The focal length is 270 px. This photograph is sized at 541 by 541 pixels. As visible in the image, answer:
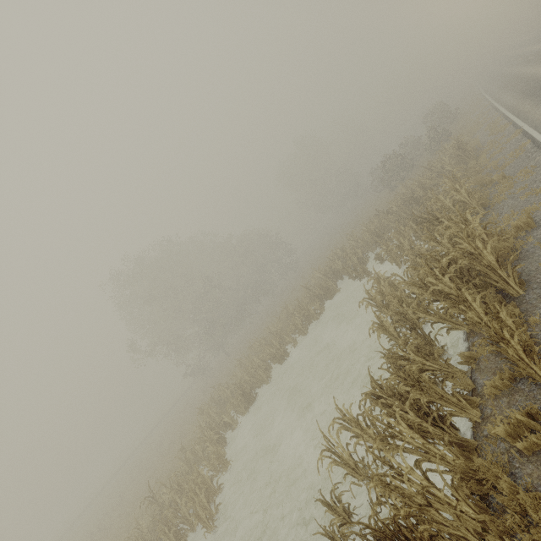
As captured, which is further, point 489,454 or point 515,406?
point 515,406

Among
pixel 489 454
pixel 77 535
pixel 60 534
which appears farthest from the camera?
pixel 60 534

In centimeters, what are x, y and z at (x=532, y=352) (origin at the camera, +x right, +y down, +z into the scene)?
(457, 143, 473)

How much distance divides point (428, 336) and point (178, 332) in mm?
30700

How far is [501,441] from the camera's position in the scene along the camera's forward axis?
4176 mm

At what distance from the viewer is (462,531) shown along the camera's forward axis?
375 cm

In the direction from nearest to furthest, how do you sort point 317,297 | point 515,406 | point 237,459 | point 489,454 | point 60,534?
point 489,454 < point 515,406 < point 237,459 < point 317,297 < point 60,534

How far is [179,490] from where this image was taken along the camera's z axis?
1166cm

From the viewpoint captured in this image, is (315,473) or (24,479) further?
(24,479)

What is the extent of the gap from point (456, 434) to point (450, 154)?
18716mm

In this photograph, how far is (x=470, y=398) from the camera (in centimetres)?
520

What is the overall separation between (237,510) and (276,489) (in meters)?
2.08

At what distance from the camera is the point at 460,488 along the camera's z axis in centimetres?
396

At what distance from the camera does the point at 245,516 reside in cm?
937

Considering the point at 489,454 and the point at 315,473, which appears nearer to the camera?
the point at 489,454
